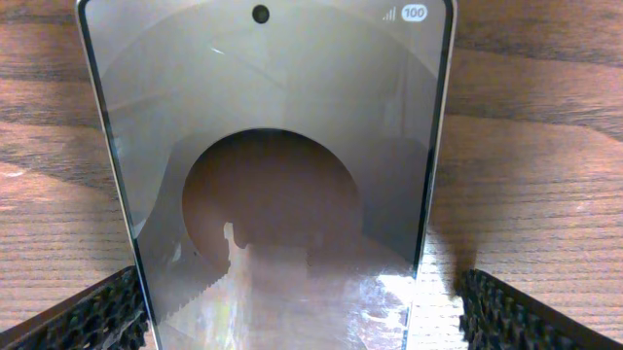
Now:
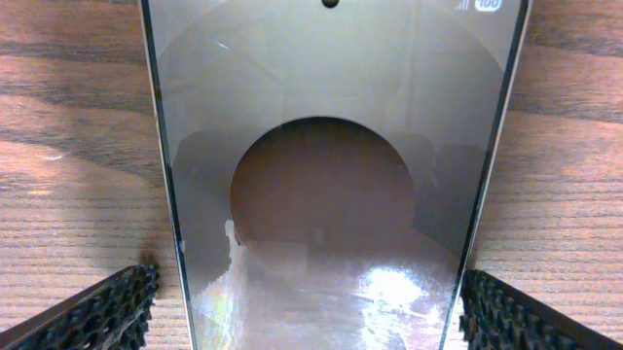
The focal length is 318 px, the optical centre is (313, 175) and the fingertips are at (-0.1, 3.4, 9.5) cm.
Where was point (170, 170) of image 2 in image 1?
[123, 184]
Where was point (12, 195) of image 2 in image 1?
out of view
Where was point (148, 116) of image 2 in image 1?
[100, 131]
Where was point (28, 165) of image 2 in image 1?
out of view
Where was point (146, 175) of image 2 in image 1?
[105, 188]
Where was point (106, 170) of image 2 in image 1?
[67, 184]
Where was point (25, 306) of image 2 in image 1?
out of view
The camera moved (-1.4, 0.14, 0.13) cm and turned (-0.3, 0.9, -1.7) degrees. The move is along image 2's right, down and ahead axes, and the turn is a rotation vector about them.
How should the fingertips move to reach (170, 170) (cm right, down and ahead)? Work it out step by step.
In image 1: (123, 184)
Lens distortion: small
Without the rotation = (123, 184) rotated by (0.3, -0.9, 1.7) degrees = (116, 177)
Shift in x = 116 − 170 = -54 px
Pixels from centre = 116 − 313 = -197 px
Depth = (focal length × move right − pixels from centre × move ahead) / shift = (318 × (-1.4) − (-197) × 0.13) / (-54) = (-445.2 − (-25.61)) / (-54) = -419.59 / (-54) = 7.8 cm
Right of the camera = (x − centre x) × depth / focal length = (170 − 313) × 7.8 / 318 = -3.5 cm
Down from the camera = (y − centre y) × depth / focal length = (170 − 175) × 7.8 / 318 = -0.1 cm
From the fingertips = (right, down, depth) − fingertips = (-3.5, -0.1, 7.8) − (-0.1, 3.4, 9.5) = (-3.4, -3.5, -1.7) cm
Is that point where the fingertips would close? no
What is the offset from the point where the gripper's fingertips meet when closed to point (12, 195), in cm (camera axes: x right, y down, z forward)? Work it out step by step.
In image 1: out of view, so can't triangulate
Depth by eye ≈ 8.8 cm
Right of the camera = (x − centre x) × depth / focal length = (12 − 313) × 8.8 / 318 = -8.3 cm
Down from the camera = (y − centre y) × depth / focal length = (195 − 175) × 8.8 / 318 = 0.6 cm
From the fingertips = (right, down, depth) − fingertips = (-8.3, 0.6, 8.8) − (-0.1, 3.4, 9.5) = (-8.2, -2.8, -0.7) cm
Is that point where the fingertips would close? no
